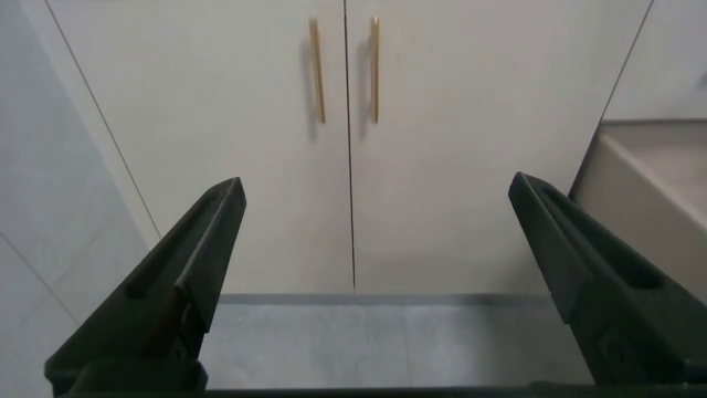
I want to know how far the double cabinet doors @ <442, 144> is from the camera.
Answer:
59.7cm
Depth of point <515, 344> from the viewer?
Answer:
84.4cm
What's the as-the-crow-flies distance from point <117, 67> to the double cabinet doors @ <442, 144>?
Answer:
51.2cm
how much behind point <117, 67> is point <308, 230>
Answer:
19.6cm
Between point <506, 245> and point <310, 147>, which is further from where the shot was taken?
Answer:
Point <506, 245>
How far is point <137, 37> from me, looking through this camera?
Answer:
50.0cm
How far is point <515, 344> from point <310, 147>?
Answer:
66.5cm
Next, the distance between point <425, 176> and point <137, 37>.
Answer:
48.9cm
